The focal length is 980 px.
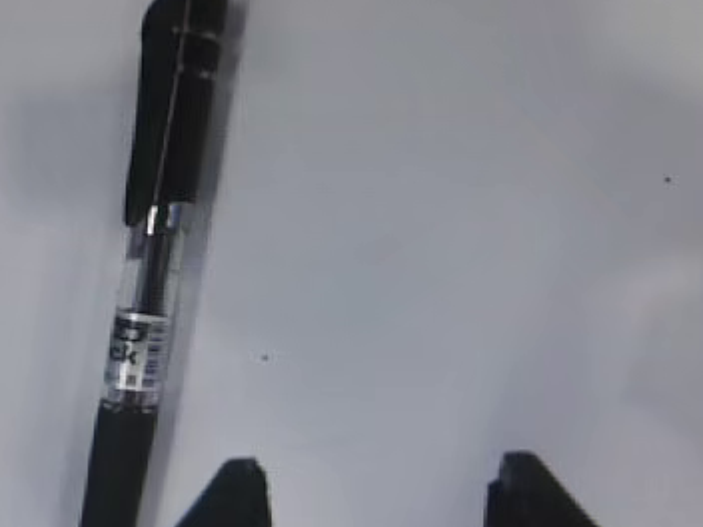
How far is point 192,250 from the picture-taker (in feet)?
0.666

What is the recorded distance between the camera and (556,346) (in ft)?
0.630

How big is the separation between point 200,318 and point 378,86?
0.196ft

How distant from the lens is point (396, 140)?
197 mm

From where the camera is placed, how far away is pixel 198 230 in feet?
0.665

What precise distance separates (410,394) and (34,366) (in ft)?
0.259

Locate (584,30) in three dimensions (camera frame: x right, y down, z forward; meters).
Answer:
(0.046, -0.046, 0.192)

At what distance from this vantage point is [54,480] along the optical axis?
0.207 meters

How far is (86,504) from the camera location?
7.69 inches

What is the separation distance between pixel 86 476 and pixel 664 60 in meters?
0.144

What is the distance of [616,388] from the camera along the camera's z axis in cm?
19.0

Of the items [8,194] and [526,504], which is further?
[8,194]

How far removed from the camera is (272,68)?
20.1 cm

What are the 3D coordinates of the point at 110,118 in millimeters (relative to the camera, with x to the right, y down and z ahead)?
(-50, -30, 206)

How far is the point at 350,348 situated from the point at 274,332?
16 millimetres

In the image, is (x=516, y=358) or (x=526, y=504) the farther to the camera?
(x=516, y=358)

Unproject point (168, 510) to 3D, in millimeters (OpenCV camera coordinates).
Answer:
(-38, 51, 203)

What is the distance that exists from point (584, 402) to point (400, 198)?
0.054 meters

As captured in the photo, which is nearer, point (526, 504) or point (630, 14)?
point (526, 504)

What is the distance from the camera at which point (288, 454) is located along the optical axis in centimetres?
20.0

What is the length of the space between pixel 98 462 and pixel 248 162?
0.219ft
